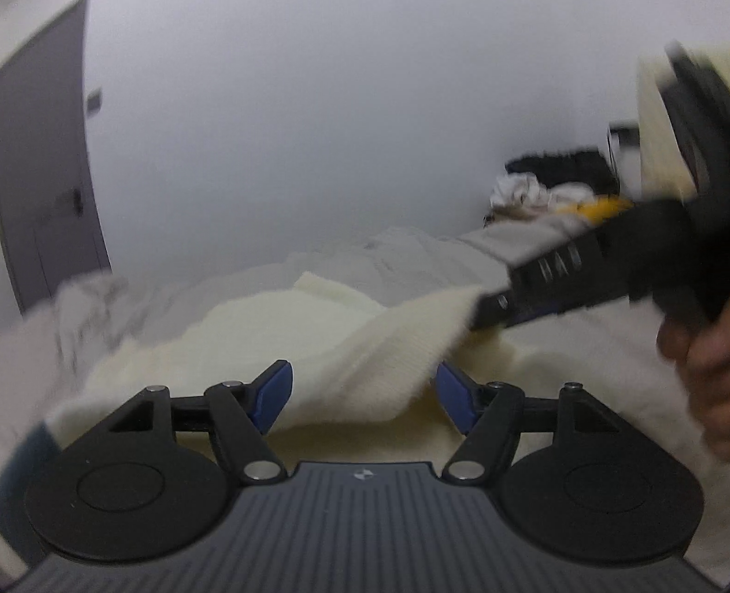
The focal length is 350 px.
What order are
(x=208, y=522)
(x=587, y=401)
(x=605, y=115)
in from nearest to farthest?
(x=208, y=522) < (x=587, y=401) < (x=605, y=115)

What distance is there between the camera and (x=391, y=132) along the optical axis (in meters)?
1.037

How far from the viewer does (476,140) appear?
105.7 cm

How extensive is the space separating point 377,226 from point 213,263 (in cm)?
60.4

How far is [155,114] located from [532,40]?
1427 millimetres

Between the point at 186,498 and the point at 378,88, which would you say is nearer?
the point at 186,498

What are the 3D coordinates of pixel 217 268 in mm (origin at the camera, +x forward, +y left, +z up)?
(1168, 534, 100)

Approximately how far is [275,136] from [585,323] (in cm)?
103.6

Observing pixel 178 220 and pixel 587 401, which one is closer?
pixel 587 401

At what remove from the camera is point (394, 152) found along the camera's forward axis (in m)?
1.061

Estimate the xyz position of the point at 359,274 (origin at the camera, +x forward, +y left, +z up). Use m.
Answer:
(0.605, 0.010, 0.039)

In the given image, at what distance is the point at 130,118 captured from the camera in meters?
0.955

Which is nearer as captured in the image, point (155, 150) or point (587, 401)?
point (587, 401)

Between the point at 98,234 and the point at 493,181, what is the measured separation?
61.73 inches

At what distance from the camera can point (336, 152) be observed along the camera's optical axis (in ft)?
3.449

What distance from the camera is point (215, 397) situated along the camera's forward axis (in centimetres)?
8.8

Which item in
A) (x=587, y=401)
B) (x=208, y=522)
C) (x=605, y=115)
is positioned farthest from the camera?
(x=605, y=115)

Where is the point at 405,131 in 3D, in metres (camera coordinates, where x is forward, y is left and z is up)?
(1.037, -0.134, 0.541)

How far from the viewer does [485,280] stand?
0.505 meters

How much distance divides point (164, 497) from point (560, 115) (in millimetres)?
1441

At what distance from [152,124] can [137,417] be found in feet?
4.348

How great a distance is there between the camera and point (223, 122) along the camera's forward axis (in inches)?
39.15

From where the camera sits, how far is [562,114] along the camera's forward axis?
1.022 m
